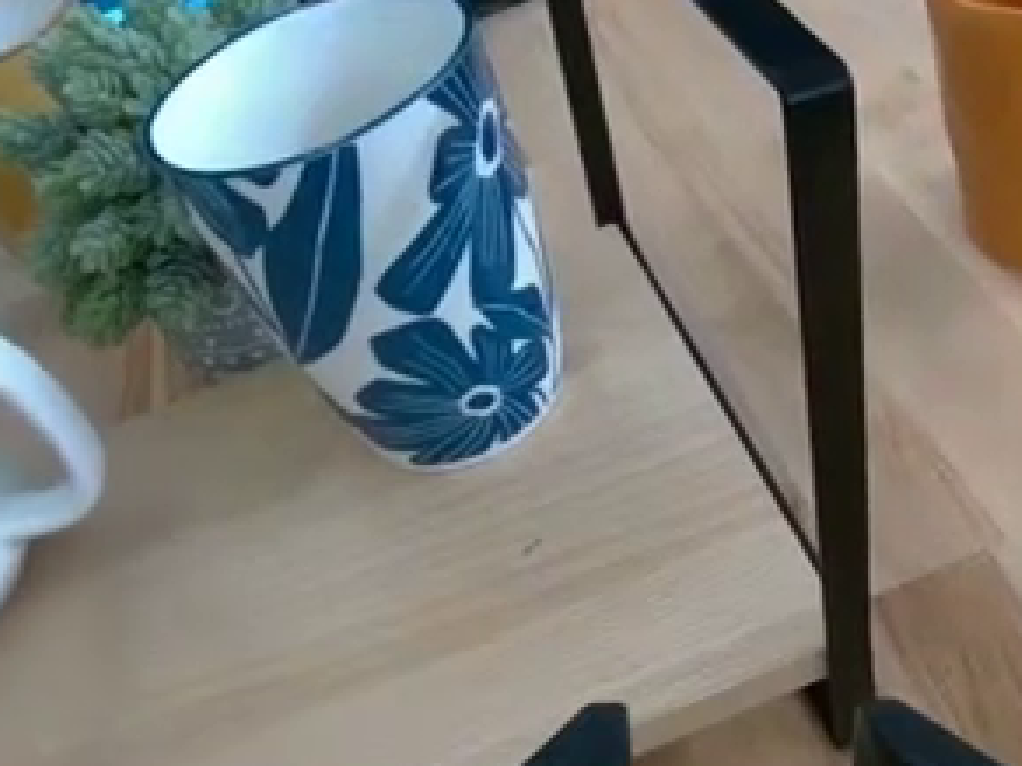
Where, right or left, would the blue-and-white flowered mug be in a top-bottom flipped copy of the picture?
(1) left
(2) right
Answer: 1
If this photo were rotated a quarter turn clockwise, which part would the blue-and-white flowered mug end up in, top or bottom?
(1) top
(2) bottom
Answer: 1
